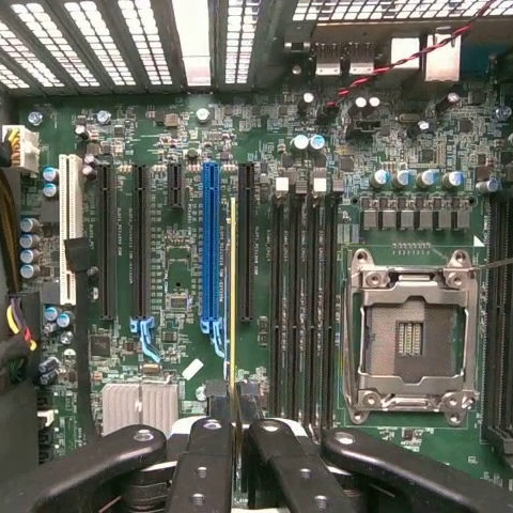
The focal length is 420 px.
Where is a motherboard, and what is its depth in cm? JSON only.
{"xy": [291, 245], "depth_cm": 24.1}
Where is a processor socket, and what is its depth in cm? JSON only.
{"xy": [409, 321], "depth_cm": 24.1}
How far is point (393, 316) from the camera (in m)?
0.241
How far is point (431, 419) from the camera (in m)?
0.246
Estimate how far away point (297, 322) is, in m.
0.245
